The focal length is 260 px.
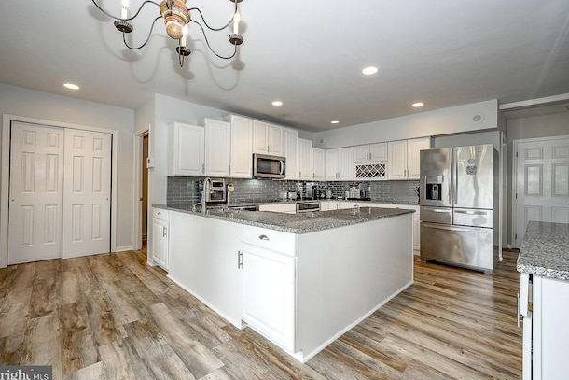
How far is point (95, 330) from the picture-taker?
2.11m

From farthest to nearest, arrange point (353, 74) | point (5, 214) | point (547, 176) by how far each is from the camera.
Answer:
point (547, 176)
point (5, 214)
point (353, 74)

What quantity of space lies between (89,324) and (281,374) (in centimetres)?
169

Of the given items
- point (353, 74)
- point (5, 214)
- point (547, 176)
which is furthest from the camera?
point (547, 176)

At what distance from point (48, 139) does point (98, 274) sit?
87.1 inches

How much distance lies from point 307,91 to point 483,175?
2.68 metres

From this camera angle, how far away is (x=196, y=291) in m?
2.75

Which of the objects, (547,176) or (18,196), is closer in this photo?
(18,196)

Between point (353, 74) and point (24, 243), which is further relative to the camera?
point (24, 243)

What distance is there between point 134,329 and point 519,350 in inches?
113

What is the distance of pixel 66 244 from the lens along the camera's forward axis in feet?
13.3

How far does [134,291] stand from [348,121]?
175 inches

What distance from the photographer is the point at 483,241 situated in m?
3.56

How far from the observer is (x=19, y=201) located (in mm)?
3718

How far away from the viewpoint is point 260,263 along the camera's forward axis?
1942mm

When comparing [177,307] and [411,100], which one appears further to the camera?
[411,100]

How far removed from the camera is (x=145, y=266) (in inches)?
146

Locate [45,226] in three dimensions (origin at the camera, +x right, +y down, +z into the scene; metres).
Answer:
(-3.54, 0.54, 3.92)

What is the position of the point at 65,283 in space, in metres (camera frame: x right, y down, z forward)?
(-2.53, 1.08, 3.07)

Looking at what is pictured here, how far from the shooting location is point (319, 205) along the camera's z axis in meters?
5.55

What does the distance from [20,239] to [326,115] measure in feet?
16.5

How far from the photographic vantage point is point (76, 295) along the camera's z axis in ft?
8.98

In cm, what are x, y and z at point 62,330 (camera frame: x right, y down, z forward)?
(-176, 110, 209)
